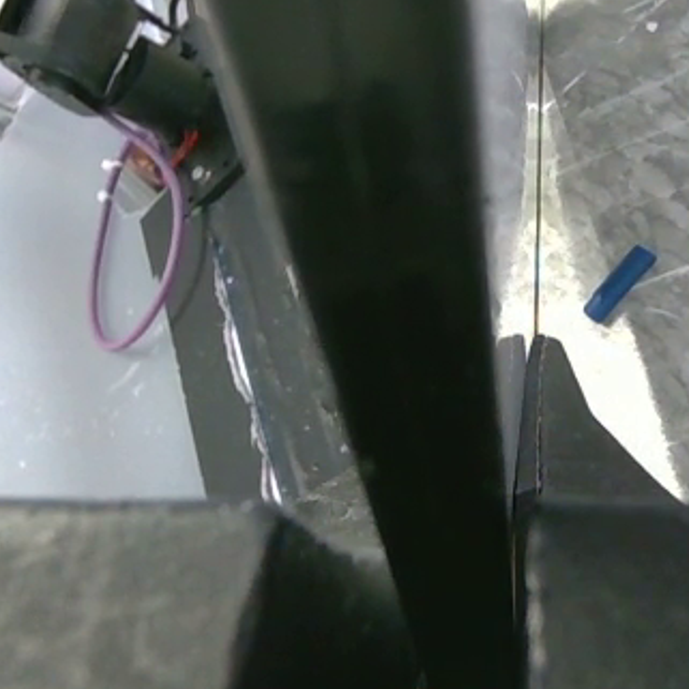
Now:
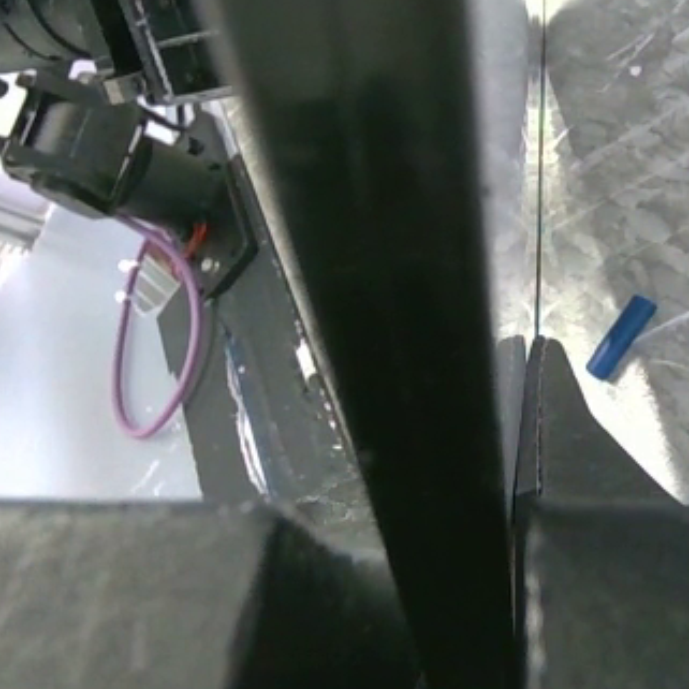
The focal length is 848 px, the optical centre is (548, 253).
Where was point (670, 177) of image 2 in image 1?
[678, 135]
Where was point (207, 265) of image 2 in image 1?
[198, 173]
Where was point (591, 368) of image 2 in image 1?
[588, 310]
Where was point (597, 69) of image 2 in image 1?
[614, 20]
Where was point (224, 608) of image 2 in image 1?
on the gripper
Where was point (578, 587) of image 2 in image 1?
on the gripper
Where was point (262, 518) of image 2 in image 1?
on the gripper
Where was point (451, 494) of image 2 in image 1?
on the gripper
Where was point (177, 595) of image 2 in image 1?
on the gripper
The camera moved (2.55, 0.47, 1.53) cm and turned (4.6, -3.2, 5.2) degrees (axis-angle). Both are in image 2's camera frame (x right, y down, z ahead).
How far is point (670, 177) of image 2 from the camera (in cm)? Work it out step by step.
In image 1: (678, 135)
Lens distortion: small
Without the rotation = (678, 135) rotated by (-4.6, 3.2, -5.2) degrees = (717, 189)
Disparity in x = 717 - 670 = 47 px
Pixels from centre = 717 - 548 = 169 px
Depth = (focal length * move right - pixels from centre * move ahead) / disparity = (848 * 2.55 - 169 * 1.53) / 47 = (2162.4 - 258.57) / 47 = 1903.83 / 47 = 40.5 cm
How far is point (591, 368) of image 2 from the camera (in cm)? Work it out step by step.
In image 1: (588, 310)
Lens distortion: small
Without the rotation = (588, 310) rotated by (-4.6, 3.2, -5.2) degrees = (644, 373)
Disparity in x = 644 - 591 = 53 px
Pixels from centre = 644 - 548 = 96 px
Depth = (focal length * move right - pixels from centre * move ahead) / disparity = (848 * 2.55 - 96 * 1.53) / 53 = (2162.4 - 146.88) / 53 = 2015.52 / 53 = 38.0 cm
